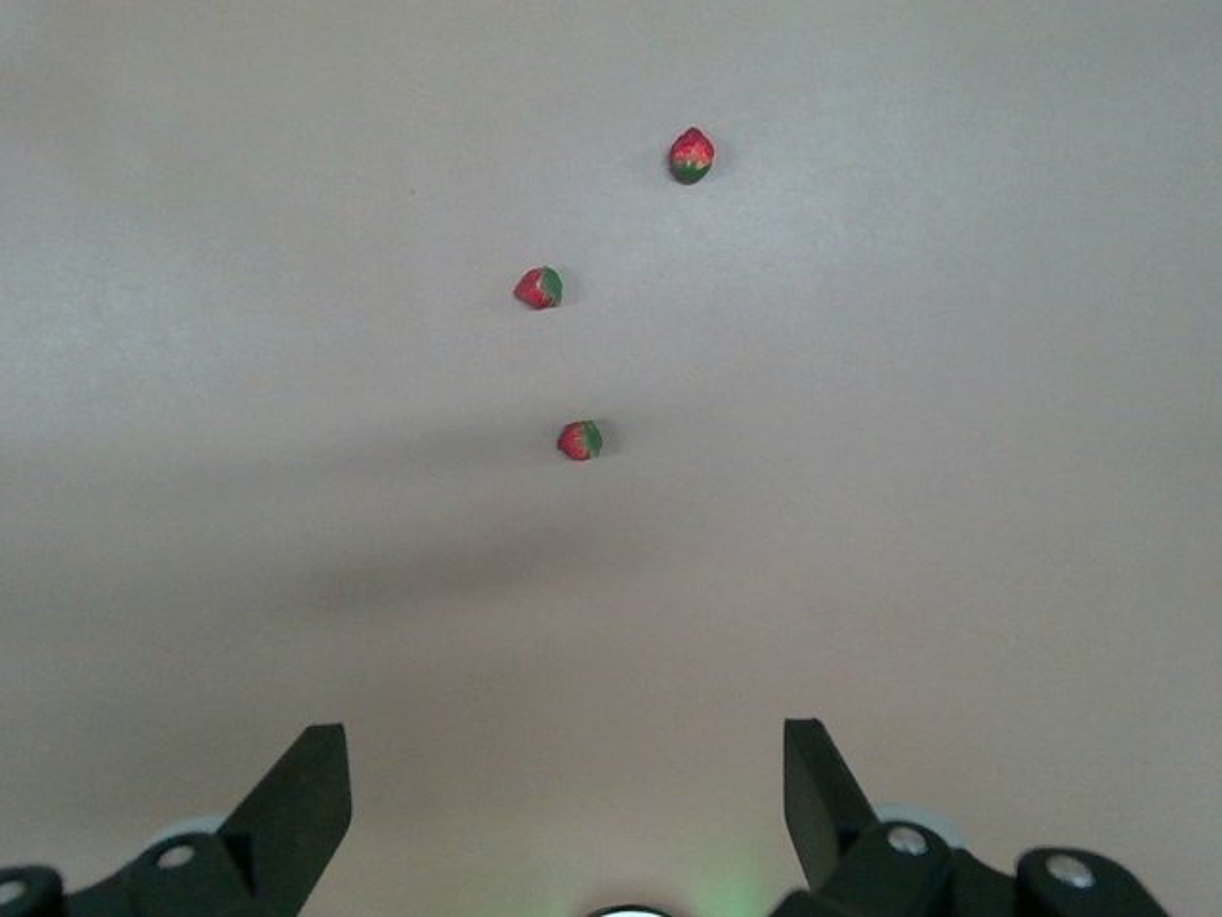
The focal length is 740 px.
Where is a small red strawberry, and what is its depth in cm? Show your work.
Position in the image: (694, 148)
Edge pixels: (674, 173), (708, 139)
Size in pixels = sqrt((708 - 674)^2 + (173 - 139)^2) = 48 px
Actual size ≈ 3.3 cm
Distance = focal length * actual size / size in pixels = 740 * 3.3 / 48 = 50.9 cm
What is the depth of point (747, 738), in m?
0.666
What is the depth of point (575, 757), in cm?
67.4
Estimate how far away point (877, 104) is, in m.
0.555
